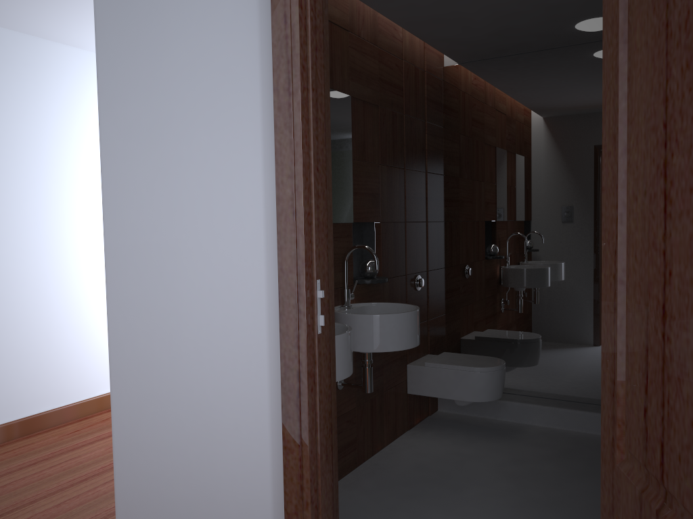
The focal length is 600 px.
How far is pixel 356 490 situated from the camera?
2.84m

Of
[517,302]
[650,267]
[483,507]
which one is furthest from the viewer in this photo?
[517,302]

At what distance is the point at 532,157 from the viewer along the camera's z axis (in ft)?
12.4

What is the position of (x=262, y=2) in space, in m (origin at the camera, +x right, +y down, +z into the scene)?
(-0.22, -0.66, 1.55)

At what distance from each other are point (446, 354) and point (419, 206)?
0.94 meters

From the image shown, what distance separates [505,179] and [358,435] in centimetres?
189

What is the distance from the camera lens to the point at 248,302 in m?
1.63

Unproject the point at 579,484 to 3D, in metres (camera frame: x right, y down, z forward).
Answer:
(1.12, 1.08, 2.87)

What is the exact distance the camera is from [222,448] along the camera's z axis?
5.62 ft

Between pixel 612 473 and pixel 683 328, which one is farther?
pixel 612 473

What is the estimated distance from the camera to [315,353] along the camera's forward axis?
1508mm

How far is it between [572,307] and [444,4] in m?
1.96

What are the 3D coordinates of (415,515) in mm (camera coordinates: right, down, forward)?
(300, 1108, 2596)

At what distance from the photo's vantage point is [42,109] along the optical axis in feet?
12.4

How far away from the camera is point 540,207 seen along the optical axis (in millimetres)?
3778

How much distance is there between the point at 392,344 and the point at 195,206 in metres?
1.24

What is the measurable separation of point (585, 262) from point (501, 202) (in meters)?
0.64

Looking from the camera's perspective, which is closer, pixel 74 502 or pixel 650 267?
pixel 650 267

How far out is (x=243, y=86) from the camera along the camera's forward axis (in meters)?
1.60

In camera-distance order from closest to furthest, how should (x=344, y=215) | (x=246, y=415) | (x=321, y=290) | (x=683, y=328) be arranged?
(x=683, y=328)
(x=321, y=290)
(x=246, y=415)
(x=344, y=215)

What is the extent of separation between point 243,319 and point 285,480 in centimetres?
44

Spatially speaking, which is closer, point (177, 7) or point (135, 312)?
point (177, 7)

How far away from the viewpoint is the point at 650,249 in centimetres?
91
